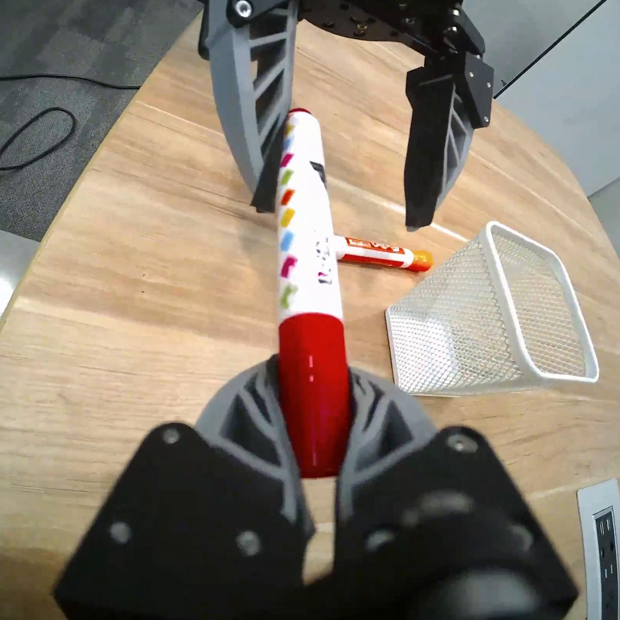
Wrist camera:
Operator: Estimate the pen holder's real width, not how big it looks in the image. In m, please.
Robot: Maybe 0.092 m.
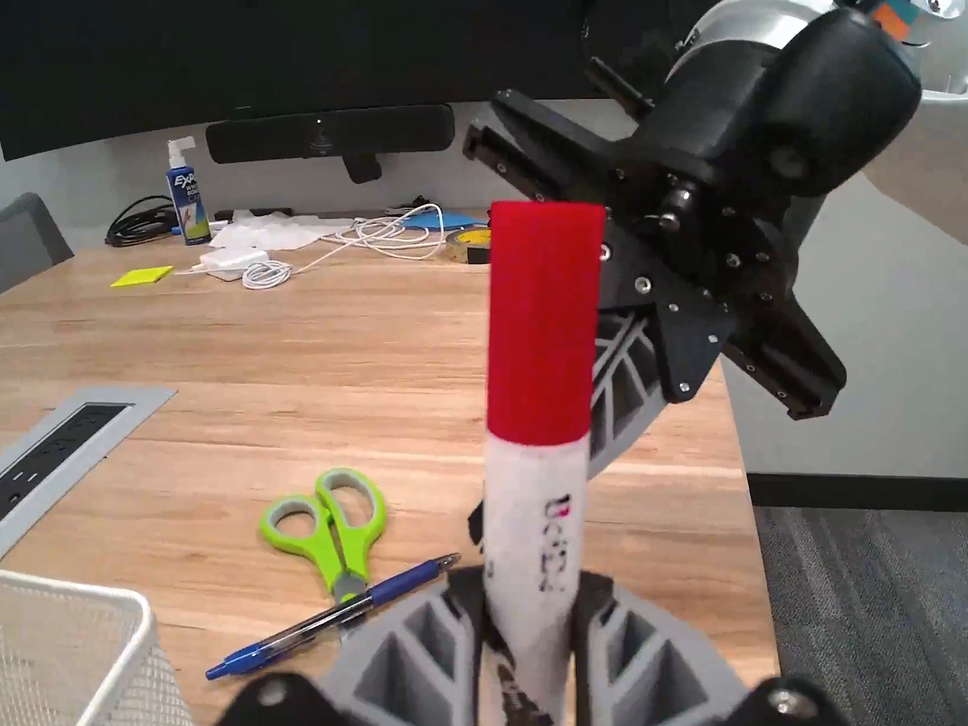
Operator: Estimate the red cap at (545,244)'s real width, not how big it looks in the image. In m, please.
Robot: Maybe 0.016 m.
